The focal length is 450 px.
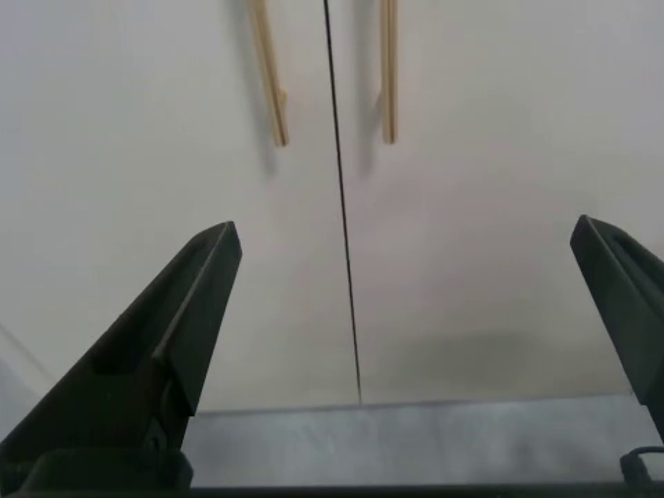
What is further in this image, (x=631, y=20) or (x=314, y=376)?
(x=314, y=376)

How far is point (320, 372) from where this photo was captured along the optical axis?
587mm

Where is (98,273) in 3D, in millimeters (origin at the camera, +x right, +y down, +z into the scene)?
(-225, 24, 455)

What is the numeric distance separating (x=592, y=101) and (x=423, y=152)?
0.127 metres

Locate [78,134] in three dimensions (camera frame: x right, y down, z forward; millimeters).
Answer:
(-185, -84, 346)

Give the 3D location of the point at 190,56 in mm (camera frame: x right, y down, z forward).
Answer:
(-91, -125, 300)

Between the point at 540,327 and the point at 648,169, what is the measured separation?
22.7 centimetres

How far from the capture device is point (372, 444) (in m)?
0.732

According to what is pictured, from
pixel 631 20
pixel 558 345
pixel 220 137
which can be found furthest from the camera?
pixel 558 345

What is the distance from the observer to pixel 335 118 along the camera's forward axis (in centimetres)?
33.1

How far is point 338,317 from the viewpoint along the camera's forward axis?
19.71 inches

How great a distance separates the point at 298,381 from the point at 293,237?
265mm

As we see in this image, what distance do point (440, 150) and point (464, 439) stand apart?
0.557 meters

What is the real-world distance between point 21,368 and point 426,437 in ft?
1.910

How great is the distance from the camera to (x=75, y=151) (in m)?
0.357

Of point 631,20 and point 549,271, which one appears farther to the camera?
point 549,271

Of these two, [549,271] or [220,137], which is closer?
[220,137]

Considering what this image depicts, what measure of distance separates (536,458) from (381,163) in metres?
0.592

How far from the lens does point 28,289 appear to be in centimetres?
47.7

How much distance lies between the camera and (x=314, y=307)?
0.489m

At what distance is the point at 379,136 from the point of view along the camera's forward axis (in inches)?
13.27

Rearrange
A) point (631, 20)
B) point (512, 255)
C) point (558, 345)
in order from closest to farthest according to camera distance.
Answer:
point (631, 20) → point (512, 255) → point (558, 345)

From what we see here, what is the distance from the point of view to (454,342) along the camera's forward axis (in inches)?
21.02
